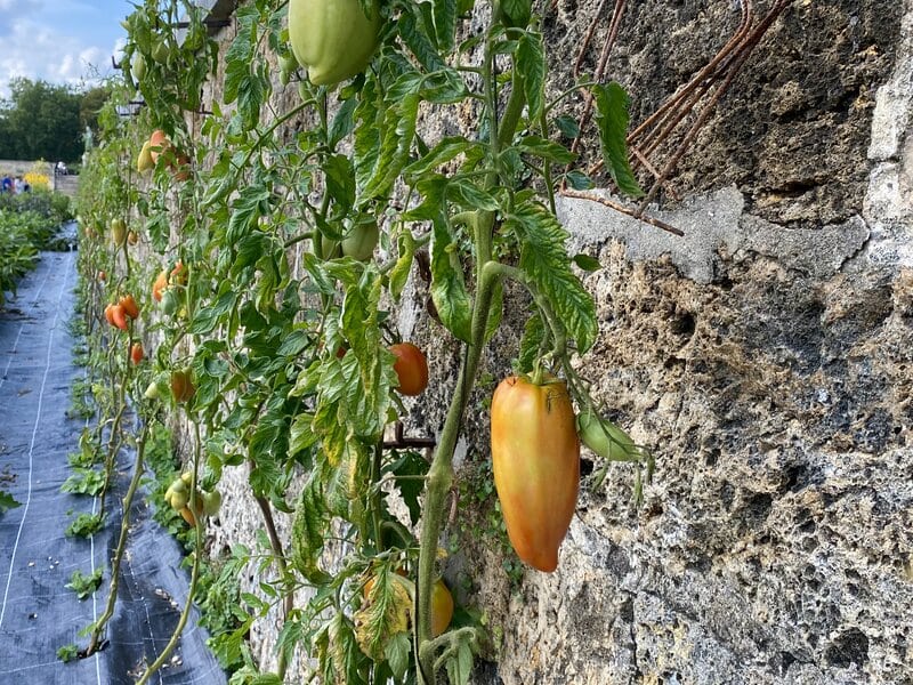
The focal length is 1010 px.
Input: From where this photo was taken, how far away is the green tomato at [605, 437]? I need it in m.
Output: 0.625 m
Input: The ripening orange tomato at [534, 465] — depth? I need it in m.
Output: 0.623 m
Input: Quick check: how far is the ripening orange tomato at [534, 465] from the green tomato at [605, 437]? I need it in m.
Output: 0.047 m
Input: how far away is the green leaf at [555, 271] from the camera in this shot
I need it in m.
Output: 0.602 m
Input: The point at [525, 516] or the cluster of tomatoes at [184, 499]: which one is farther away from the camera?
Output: the cluster of tomatoes at [184, 499]
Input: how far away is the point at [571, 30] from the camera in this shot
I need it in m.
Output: 0.845 m
